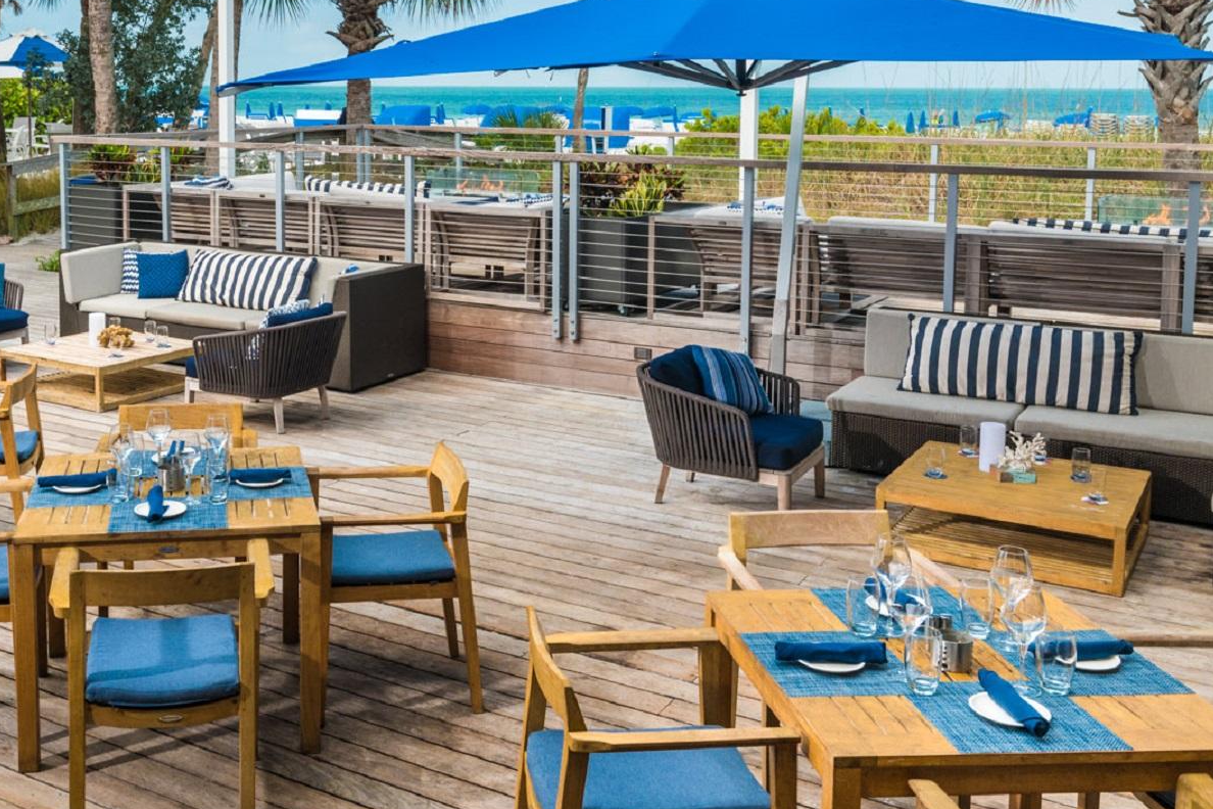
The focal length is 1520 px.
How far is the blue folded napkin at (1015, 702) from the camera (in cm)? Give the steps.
Edges: (978, 678), (1049, 730)
True size ~ 16.4 cm
Size in the image = sqrt((1049 - 978)**2 + (730 - 678)**2) = 88 px
Depth = focal length * true size / size in the image = 1520 * 16.4 / 88 = 283.3 cm
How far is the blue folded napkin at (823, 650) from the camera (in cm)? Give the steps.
Edges: (774, 648), (887, 653)
True size ~ 23.0 cm
Size in the image = sqrt((887 - 774)**2 + (653 - 648)**2) = 113 px
Depth = focal length * true size / size in the image = 1520 * 23.0 / 113 = 309.4 cm
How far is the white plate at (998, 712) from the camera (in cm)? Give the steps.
Edges: (975, 692), (1017, 728)
True size ~ 10.4 cm
Size in the image = sqrt((1017 - 975)**2 + (728 - 692)**2) = 55 px
Depth = focal length * true size / size in the image = 1520 * 10.4 / 55 = 287.4 cm
